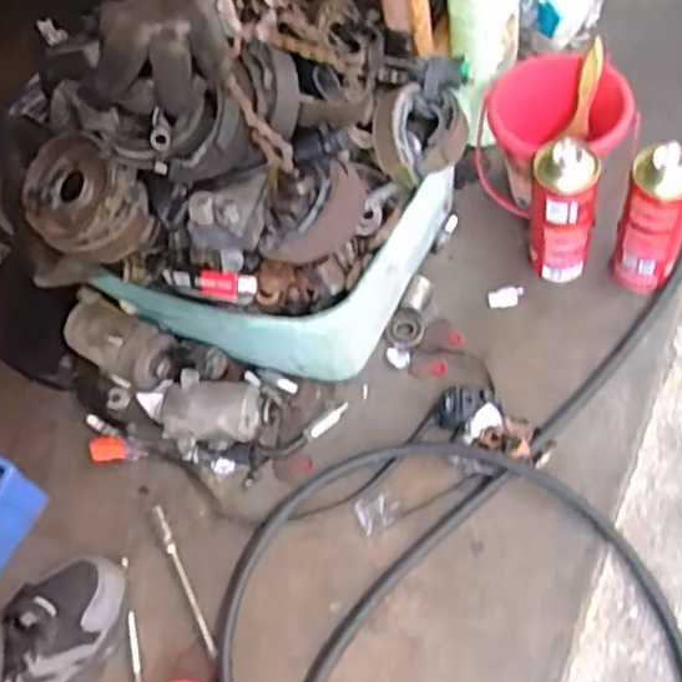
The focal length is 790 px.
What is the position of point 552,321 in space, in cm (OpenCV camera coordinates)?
(23.6, -2.2, 86.6)

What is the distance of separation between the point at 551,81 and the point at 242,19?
0.388 m

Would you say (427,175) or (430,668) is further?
(427,175)

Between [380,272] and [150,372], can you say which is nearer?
[380,272]

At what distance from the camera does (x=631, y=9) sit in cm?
114.9

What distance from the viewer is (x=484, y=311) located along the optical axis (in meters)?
0.901

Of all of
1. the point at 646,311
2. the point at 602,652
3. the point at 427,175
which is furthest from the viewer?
the point at 646,311

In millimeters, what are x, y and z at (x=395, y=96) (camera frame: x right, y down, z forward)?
(57, -245, 815)

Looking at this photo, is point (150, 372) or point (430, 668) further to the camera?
point (150, 372)

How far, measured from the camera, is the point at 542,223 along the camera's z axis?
0.821m

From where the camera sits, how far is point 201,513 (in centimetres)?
82.2

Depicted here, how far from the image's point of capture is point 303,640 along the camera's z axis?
29.28 inches

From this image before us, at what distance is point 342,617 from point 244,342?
29.1cm

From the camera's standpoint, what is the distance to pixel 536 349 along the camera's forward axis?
33.41 inches

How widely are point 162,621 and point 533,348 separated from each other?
471mm

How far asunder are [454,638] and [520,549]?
10.6cm

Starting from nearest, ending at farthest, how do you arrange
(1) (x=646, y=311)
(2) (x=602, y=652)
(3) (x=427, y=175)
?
(2) (x=602, y=652) < (3) (x=427, y=175) < (1) (x=646, y=311)

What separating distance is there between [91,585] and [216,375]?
9.57 inches

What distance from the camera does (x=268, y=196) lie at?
768 mm

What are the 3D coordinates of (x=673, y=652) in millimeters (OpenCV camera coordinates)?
(307, 288, 693)

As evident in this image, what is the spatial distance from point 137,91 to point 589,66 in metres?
0.489

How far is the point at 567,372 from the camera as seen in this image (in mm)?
832

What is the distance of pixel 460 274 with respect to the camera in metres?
0.949
